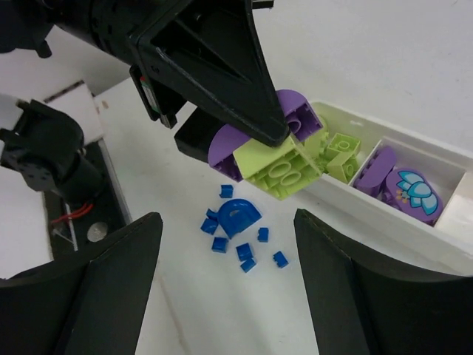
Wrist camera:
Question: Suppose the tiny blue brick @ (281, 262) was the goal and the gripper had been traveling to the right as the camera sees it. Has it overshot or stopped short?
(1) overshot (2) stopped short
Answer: 2

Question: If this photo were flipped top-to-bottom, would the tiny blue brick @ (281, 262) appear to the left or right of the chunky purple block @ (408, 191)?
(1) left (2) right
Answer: 1

